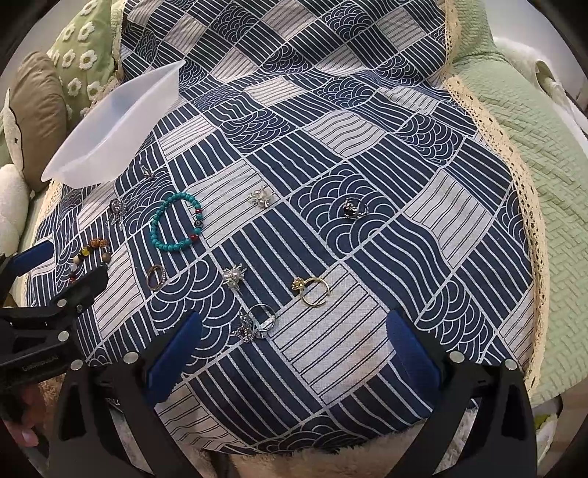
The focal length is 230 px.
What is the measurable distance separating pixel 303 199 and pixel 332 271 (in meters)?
0.068

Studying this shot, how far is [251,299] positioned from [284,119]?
214 mm

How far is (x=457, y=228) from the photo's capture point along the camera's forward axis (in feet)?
0.533

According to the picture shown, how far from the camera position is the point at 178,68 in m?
0.253

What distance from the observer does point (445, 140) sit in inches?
7.82

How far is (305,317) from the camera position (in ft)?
0.490

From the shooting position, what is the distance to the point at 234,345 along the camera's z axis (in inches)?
5.71

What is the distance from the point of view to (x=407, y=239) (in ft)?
0.546

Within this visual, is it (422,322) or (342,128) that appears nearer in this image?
(422,322)

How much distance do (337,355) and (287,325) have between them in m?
0.040

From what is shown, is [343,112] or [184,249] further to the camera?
[343,112]

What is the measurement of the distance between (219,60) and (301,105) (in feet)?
0.780

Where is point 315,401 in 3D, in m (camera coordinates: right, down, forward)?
(0.015, 0.105, 0.126)

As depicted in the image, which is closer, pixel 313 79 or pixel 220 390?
pixel 220 390

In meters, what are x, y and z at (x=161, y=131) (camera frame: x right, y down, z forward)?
(-0.197, -0.170, 0.267)

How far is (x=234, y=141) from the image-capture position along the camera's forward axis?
0.234 m

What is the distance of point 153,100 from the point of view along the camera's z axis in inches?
9.12
